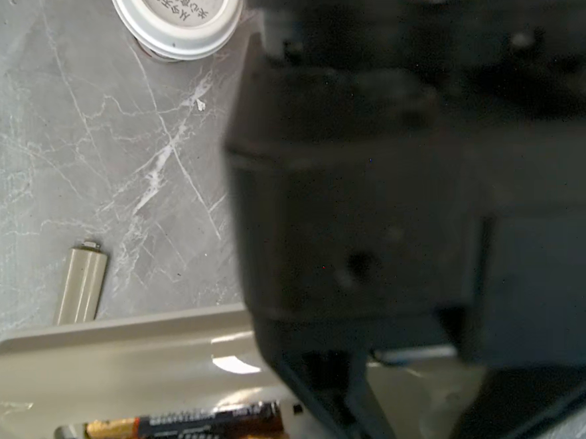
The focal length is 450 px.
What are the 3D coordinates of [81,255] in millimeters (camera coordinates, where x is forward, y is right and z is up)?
(290, -140, -22)

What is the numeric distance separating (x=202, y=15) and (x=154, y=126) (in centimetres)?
8.7

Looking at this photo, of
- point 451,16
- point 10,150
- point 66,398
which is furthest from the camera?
point 10,150

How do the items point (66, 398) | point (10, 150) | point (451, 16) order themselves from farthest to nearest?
1. point (10, 150)
2. point (66, 398)
3. point (451, 16)

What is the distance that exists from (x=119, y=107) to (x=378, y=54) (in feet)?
0.919

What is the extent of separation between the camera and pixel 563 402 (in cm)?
7.8

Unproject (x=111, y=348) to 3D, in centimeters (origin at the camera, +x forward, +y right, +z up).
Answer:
(9.8, -4.1, -2.7)

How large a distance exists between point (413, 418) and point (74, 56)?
287mm

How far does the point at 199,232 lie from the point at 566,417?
0.882 feet

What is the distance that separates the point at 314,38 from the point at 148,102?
0.273m

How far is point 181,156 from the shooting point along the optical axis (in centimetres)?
31.5

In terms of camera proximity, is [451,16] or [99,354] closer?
[451,16]

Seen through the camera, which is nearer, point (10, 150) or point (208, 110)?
point (10, 150)

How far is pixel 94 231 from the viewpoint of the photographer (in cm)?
29.4

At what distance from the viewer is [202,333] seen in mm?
98

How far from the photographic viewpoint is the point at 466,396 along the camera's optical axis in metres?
0.098

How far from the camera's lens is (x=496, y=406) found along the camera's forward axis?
3.53 inches

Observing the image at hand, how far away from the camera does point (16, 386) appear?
0.317ft

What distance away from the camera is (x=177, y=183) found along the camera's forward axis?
0.315 metres

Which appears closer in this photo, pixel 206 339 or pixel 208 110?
pixel 206 339

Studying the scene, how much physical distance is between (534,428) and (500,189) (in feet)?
0.242

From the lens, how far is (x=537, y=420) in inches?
3.22

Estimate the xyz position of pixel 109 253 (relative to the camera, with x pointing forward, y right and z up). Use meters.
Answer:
(0.298, -0.125, -0.022)
